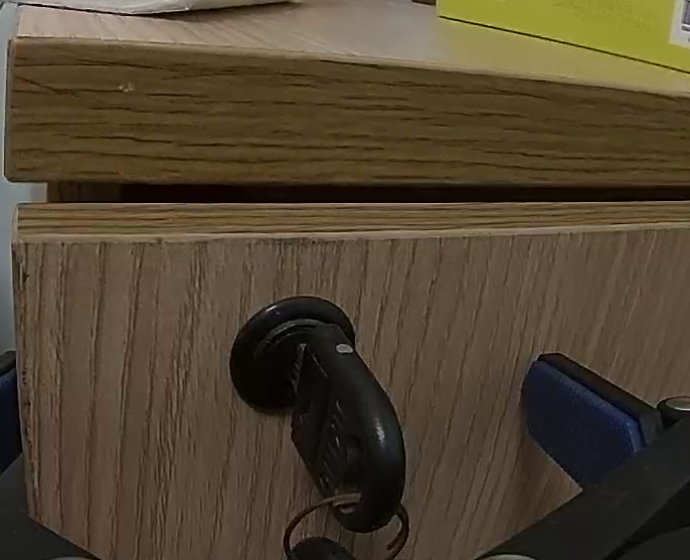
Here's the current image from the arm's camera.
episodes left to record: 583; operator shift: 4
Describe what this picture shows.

A wood-grain drawer, slightly open, has a black key in its lock, with part of a gripper with blue pads in front of it and a yellow-green item on the surface above.

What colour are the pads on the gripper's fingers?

The pads are blue.

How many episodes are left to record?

583 episodes

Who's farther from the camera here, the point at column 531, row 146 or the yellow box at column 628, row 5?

The yellow box at column 628, row 5

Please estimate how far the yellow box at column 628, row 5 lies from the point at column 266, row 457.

8.2 inches

